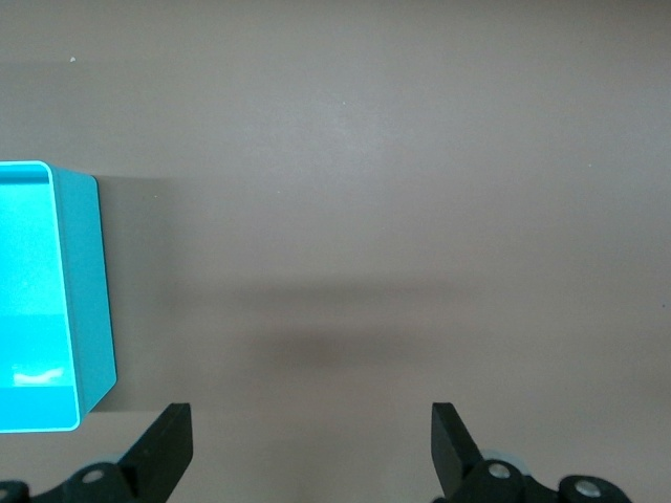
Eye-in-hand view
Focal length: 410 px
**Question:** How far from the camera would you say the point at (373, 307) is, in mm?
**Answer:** 574

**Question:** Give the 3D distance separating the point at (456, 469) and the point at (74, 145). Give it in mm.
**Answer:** 610

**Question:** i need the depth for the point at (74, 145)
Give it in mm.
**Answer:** 539

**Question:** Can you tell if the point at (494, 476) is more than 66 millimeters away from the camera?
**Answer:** Yes.

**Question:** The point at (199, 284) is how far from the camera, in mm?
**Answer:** 568

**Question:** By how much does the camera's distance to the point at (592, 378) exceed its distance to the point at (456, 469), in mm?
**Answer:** 474

